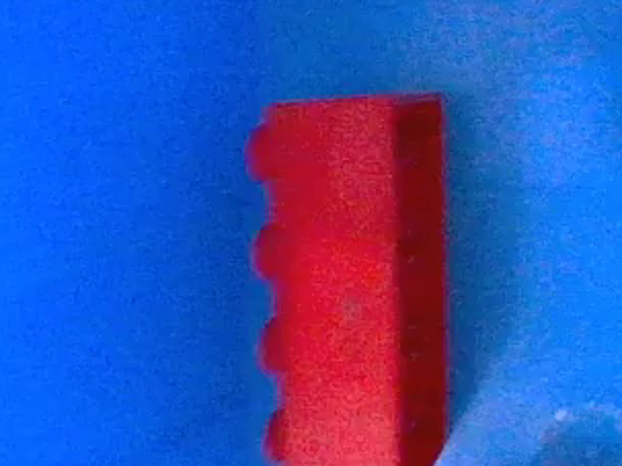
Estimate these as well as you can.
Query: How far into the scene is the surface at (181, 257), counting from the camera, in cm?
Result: 13.4cm.
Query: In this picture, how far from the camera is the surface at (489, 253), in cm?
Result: 14.5cm.
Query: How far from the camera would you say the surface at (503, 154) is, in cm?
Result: 14.2cm.
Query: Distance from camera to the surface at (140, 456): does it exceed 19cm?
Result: No.
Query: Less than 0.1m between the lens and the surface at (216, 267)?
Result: No.
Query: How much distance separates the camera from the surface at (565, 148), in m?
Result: 0.138m.
